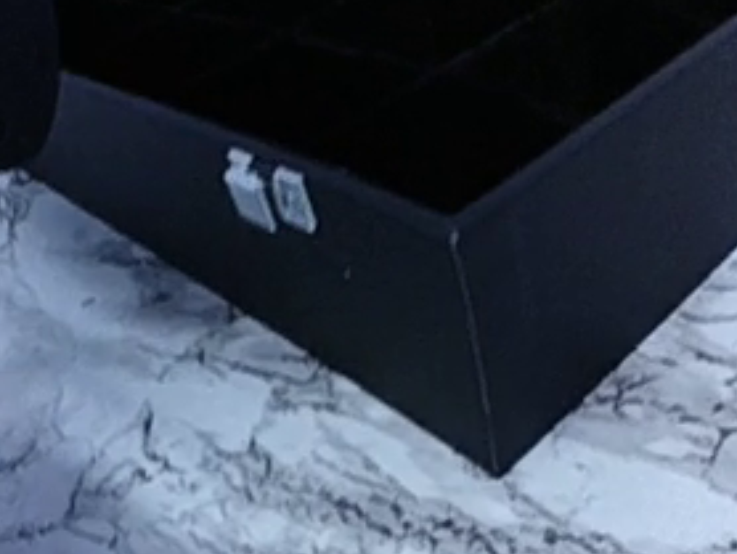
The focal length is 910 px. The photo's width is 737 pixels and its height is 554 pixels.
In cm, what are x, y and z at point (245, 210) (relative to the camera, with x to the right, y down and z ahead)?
(-3.2, -1.7, 23.7)

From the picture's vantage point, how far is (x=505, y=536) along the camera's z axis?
0.703 ft

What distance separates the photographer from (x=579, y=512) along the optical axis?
8.46 inches

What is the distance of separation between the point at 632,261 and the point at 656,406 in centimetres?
3.9

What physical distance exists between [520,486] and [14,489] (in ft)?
0.503

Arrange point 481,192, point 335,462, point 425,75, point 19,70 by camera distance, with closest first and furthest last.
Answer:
point 19,70 < point 335,462 < point 481,192 < point 425,75

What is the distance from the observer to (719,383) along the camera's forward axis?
0.237 meters

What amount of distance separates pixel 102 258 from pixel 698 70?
0.235 m

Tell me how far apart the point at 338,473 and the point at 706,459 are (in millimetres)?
97

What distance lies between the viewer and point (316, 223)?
0.224 metres

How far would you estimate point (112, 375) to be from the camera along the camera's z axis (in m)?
0.295

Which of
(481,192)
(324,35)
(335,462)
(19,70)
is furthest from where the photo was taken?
(324,35)

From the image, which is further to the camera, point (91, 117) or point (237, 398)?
point (91, 117)

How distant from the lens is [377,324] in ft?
0.756

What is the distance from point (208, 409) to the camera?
271 mm

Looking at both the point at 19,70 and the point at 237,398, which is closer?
the point at 19,70

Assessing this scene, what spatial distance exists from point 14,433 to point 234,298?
0.086m

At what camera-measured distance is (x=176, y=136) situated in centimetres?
25.8

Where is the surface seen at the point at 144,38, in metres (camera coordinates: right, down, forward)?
(-0.099, -0.109, 0.396)

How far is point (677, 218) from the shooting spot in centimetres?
24.3

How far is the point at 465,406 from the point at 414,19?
0.637 feet

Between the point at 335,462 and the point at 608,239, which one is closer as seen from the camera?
the point at 608,239

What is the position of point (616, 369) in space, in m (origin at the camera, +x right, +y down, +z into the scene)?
(0.069, 0.025, 0.249)
